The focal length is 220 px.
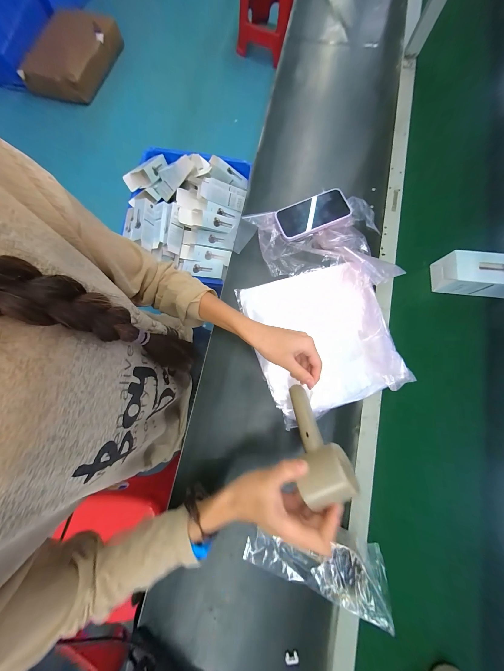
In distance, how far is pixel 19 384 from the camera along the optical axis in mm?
166

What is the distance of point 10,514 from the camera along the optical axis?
164 millimetres

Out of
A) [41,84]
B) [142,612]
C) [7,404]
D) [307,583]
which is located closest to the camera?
[7,404]

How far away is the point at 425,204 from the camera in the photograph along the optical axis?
1384mm

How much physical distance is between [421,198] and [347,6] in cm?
112.4

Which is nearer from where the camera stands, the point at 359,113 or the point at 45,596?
the point at 45,596

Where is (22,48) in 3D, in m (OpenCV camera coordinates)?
(-1.217, -1.523, 1.176)

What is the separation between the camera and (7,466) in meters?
0.157

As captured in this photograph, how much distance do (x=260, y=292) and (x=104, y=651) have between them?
1.517m

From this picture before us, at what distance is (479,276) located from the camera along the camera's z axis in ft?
1.292

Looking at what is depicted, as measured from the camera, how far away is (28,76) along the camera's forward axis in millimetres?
1154

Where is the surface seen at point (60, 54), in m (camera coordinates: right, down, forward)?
(-1.058, -1.554, 1.223)

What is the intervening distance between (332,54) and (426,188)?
110.0cm

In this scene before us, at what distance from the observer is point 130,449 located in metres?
0.281

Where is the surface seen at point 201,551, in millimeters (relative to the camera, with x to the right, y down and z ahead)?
(-63, 271, 278)

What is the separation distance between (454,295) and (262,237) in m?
0.404

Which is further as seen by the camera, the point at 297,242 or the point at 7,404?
the point at 297,242

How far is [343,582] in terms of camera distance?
0.998ft

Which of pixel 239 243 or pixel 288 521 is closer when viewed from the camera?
pixel 288 521

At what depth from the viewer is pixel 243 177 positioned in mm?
1036

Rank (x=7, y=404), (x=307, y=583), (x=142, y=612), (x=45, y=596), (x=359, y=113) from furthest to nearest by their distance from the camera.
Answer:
(x=359, y=113) → (x=142, y=612) → (x=307, y=583) → (x=45, y=596) → (x=7, y=404)

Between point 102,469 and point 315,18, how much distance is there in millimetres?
1036

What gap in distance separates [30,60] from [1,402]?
199.9 cm
